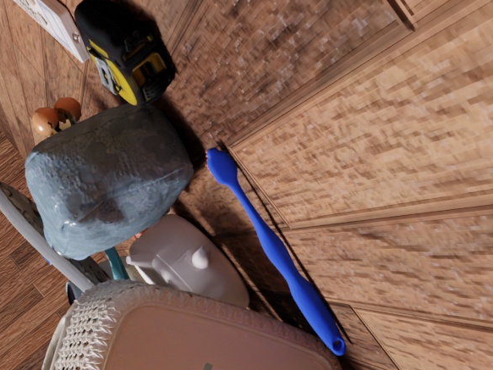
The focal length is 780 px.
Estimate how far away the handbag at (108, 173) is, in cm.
60.1
